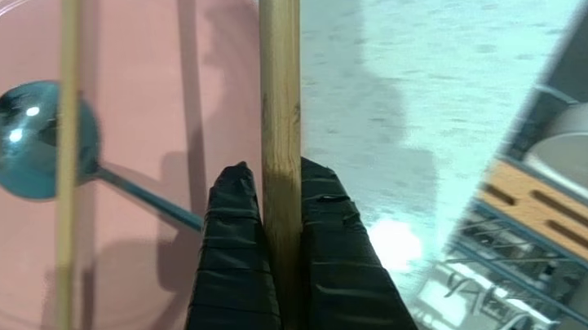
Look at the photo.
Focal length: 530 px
- Distance from camera to the tabletop @ 419,31: does it exceed 10cm? (Y/N)
- Y
- Depth of the point at 40,174 from the viewer? [cm] Answer in a sentence.
- From where the picture was taken, the point at 40,174 is about 20.4cm away.
- The small dark spoon @ 37,137 from the tabletop @ 419,31, distance? [cm] Answer in a sentence.
- distance from the small dark spoon @ 37,137 to the tabletop @ 419,31 is roughly 16.3cm
